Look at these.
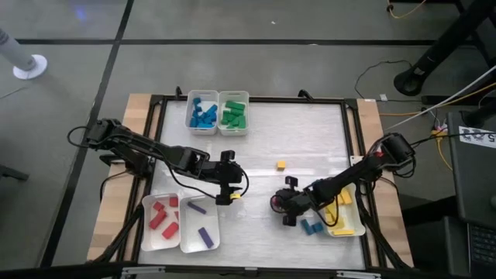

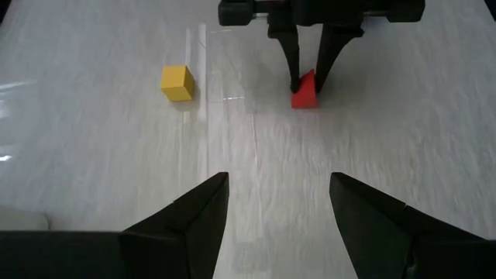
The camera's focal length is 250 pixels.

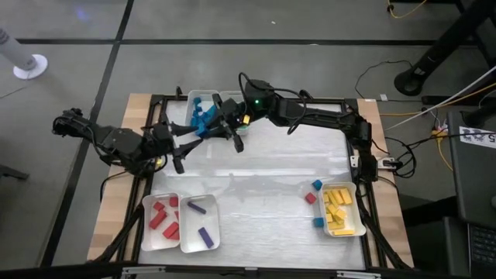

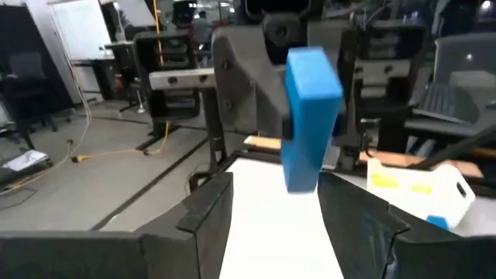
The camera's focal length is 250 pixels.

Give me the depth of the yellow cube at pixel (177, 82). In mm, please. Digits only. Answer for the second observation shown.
288
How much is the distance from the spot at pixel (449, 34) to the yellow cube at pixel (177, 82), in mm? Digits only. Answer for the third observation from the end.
335
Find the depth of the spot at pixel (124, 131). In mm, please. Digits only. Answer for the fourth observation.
4152
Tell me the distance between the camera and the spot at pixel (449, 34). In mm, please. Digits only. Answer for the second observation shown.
306
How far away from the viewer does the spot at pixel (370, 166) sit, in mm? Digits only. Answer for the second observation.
260
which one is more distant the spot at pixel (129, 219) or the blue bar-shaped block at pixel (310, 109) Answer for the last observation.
spot at pixel (129, 219)
